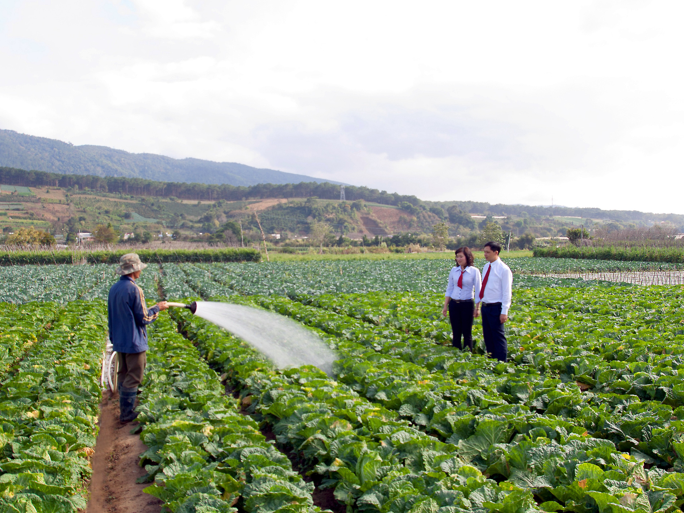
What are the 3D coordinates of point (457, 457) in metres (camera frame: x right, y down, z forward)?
(0.97, 1.71, 3.98)

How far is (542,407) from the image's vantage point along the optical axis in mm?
5264

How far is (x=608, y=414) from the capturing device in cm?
488

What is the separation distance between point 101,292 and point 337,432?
17050 millimetres

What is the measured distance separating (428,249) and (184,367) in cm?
6470

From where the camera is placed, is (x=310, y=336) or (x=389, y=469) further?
(x=310, y=336)

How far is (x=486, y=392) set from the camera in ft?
18.1

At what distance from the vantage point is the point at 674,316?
10.4 m

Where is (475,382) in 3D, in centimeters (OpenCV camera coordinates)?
(166, 158, 587)

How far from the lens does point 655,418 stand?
442cm

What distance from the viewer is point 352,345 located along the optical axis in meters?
7.90

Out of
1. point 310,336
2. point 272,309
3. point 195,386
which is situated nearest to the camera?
point 195,386

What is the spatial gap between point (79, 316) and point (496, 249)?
32.6 ft

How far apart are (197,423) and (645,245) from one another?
4363cm

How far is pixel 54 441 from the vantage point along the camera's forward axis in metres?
4.00

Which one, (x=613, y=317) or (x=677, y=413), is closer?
(x=677, y=413)

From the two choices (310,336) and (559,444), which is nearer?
(559,444)

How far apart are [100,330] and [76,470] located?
6.38 metres

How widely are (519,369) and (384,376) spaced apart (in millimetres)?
2118

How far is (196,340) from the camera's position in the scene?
32.4ft

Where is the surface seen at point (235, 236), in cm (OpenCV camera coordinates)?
(-1675, -304, 7218)

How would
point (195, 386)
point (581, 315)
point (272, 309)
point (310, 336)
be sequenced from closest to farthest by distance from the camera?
point (195, 386), point (310, 336), point (581, 315), point (272, 309)

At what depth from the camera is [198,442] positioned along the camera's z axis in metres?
4.28
